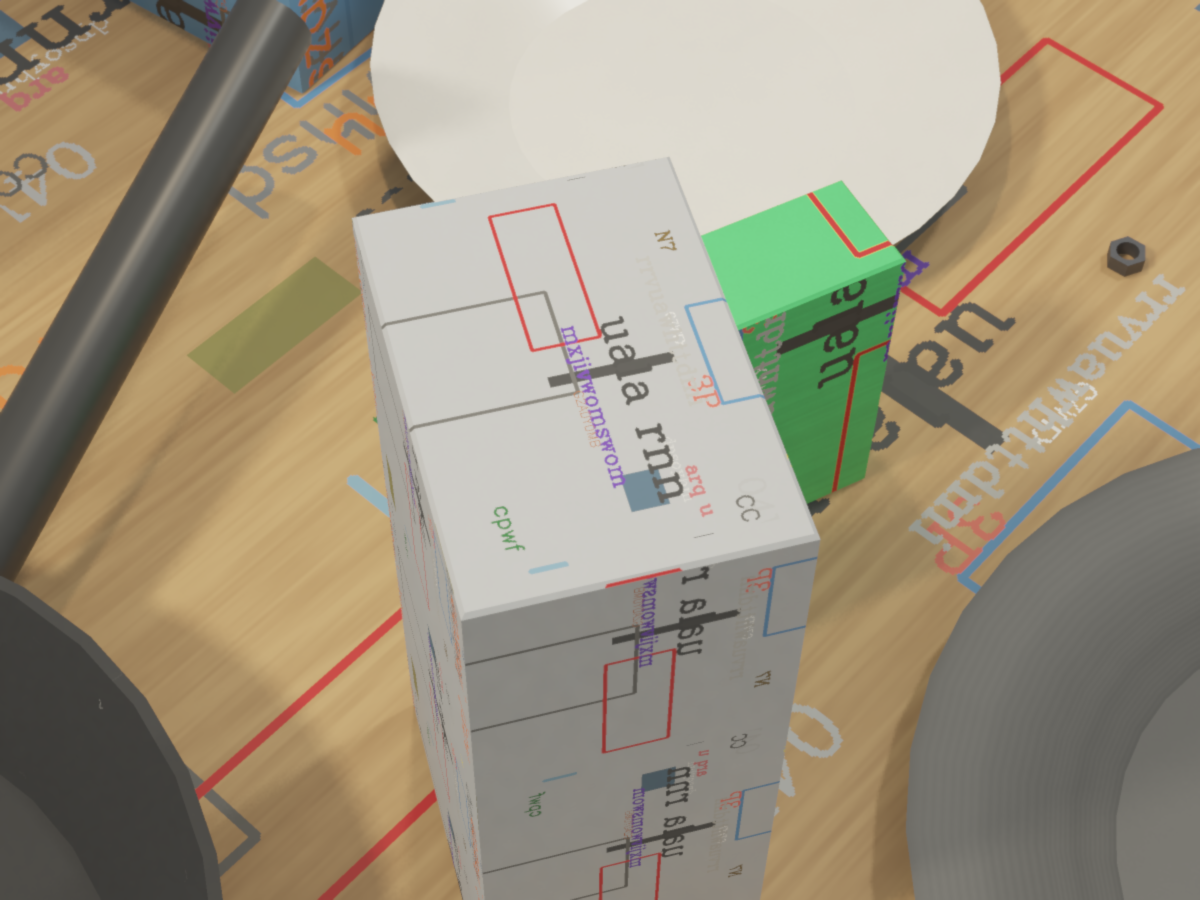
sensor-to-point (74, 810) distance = 19.4 inches.
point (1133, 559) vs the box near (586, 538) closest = The box near (586, 538).
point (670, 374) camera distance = 14.2 inches.
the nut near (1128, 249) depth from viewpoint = 23.9 inches.
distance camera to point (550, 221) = 14.9 inches.
